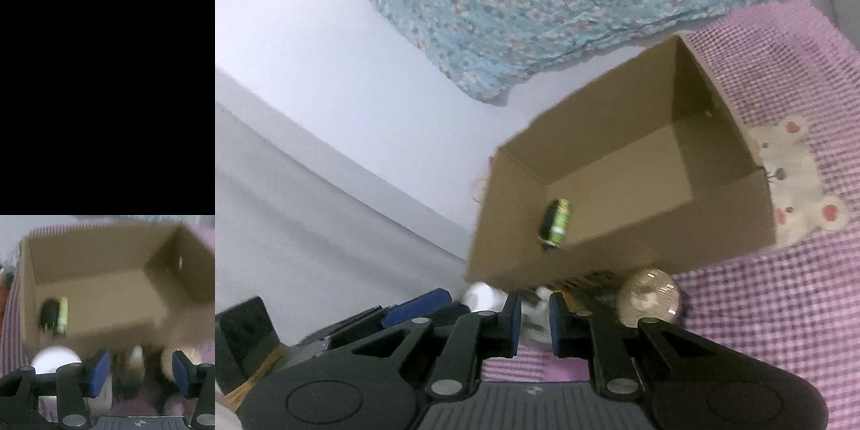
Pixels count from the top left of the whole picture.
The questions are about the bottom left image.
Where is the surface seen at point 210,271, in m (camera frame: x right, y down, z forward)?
(0.168, -0.082, 0.338)

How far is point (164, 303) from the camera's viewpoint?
15.05 inches

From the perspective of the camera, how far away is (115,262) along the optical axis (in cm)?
41.1

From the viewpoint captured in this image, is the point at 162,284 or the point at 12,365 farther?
the point at 162,284

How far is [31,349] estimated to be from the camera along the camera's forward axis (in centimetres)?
20.4

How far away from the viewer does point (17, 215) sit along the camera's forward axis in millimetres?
886

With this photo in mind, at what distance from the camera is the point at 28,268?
0.316 metres

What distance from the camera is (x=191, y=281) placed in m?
0.393

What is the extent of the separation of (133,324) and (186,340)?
11.0 cm

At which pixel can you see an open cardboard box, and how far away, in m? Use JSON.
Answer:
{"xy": [201, 272], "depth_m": 0.361}

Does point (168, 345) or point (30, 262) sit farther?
point (30, 262)

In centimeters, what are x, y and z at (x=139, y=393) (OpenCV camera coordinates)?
(3.7, 9.0, 27.3)

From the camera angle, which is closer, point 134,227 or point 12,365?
point 12,365

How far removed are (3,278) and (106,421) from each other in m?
0.961

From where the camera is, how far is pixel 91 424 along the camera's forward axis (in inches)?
2.60

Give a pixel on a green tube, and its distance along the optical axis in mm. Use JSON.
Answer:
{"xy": [63, 314], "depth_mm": 345}

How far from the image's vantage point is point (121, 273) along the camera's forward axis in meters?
0.431

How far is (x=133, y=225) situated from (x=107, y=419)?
1.165ft

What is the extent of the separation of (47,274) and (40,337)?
4.81 inches
